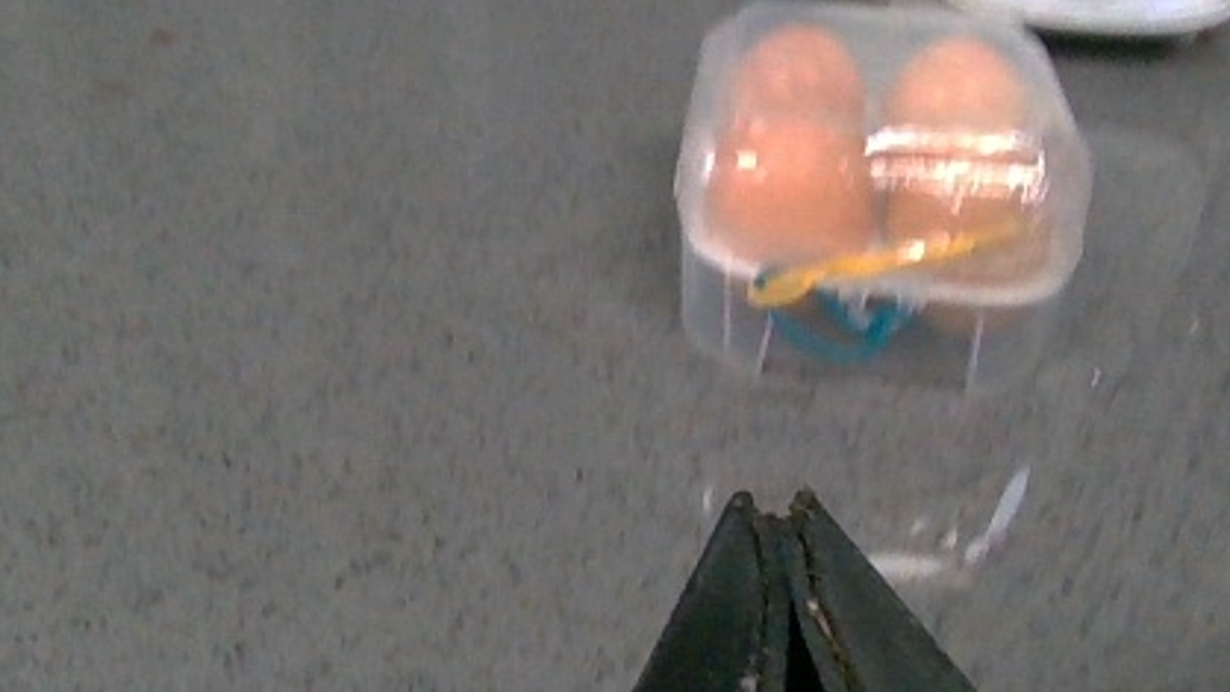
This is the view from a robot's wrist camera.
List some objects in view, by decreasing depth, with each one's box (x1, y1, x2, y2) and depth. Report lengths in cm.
brown egg: [727, 24, 865, 124]; 31.6 cm
clear plastic egg container: [674, 0, 1092, 386]; 28.6 cm
brown egg: [874, 35, 1048, 283]; 28.6 cm
brown egg: [706, 115, 874, 265]; 27.4 cm

